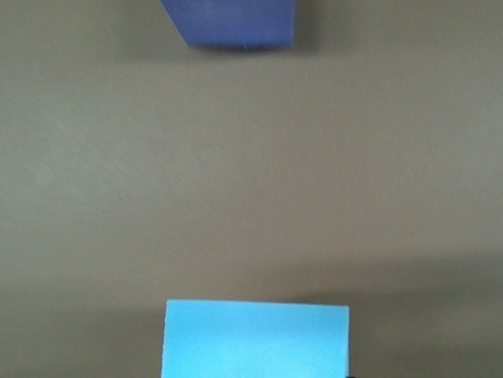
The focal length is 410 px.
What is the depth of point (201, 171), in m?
0.23
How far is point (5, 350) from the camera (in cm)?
23.7
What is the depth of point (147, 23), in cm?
22.5
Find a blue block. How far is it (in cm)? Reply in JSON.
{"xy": [221, 18], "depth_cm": 18.8}
